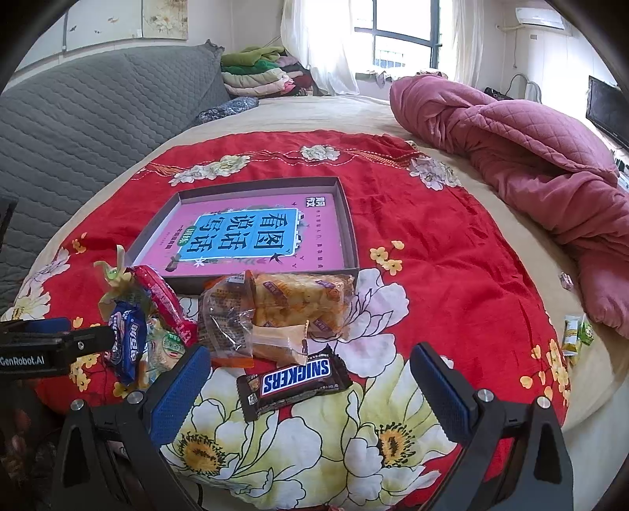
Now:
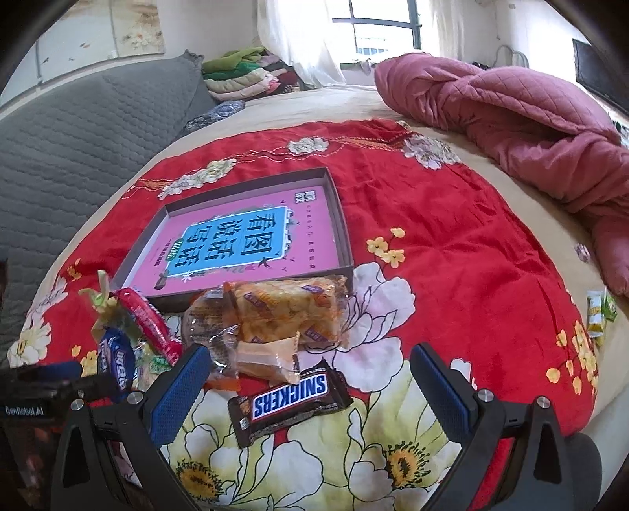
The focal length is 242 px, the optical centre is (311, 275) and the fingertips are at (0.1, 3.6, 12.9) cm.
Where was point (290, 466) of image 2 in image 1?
[292, 440]
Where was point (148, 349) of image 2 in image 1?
[159, 326]
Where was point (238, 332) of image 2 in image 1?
[253, 316]
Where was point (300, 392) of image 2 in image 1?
[306, 372]
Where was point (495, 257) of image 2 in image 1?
[482, 276]
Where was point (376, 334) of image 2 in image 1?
[373, 329]
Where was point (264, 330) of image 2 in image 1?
[276, 316]
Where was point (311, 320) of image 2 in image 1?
[320, 311]
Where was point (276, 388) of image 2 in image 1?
[284, 368]
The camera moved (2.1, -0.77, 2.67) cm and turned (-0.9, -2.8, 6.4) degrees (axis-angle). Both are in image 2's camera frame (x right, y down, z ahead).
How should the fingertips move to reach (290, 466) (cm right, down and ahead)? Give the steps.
Match in image 1: (292, 440)
Lens distortion: too large to triangulate
Estimated depth ≈ 12.4 cm
Right of the camera ≈ -1.4 cm
Down from the camera ≈ 12.8 cm
From the fingertips = (right, down, depth) - fingertips = (-1.4, 12.8, 12.4) - (0.1, 3.6, 12.9) = (-1.5, 9.2, -0.5) cm
Between the fingers? no
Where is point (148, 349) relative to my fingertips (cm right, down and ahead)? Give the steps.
Match in image 1: (159, 326)
Lens distortion: too large to triangulate
Estimated depth ≈ 18.5 cm
Right of the camera ≈ -15.7 cm
Down from the camera ≈ 7.1 cm
From the fingertips = (right, down, depth) - fingertips = (-15.7, 7.1, 18.5) - (0.1, 3.6, 12.9) = (-15.8, 3.5, 5.6) cm
Between the fingers? no
